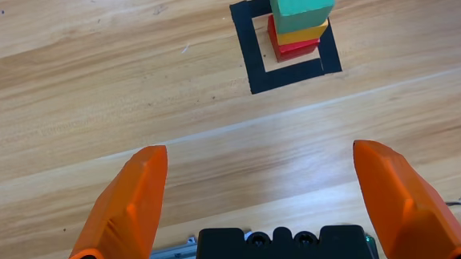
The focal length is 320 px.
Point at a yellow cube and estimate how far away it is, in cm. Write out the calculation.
Location: (310, 34)
Edge pixels: (278, 41), (326, 27)
Apparent size = √((326 - 278)² + (41 - 27)²) = 50 px
True size ≈ 4.4 cm
Depth = focal length · true size / apparent size = 320 · 4.4 / 50 = 28.2 cm
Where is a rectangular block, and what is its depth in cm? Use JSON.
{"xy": [291, 50], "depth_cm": 31.1}
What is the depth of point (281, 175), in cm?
34.3
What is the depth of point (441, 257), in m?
0.09
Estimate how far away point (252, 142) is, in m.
0.34
